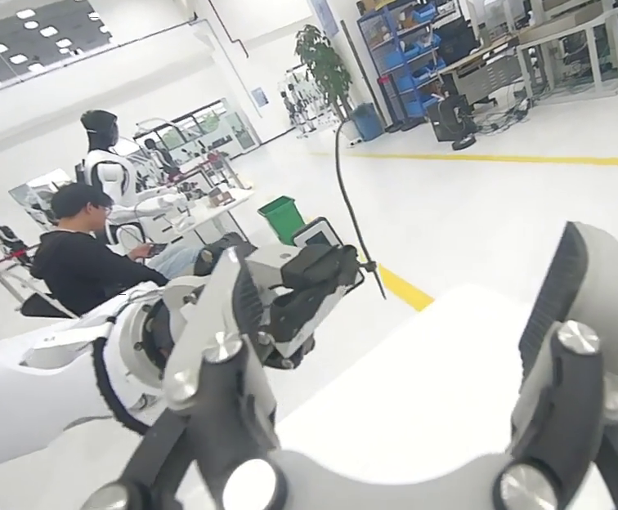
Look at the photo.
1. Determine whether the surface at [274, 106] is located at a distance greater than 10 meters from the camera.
No
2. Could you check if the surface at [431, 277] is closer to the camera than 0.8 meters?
No
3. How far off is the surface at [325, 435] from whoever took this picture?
0.51 meters
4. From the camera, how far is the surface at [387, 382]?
0.53 meters
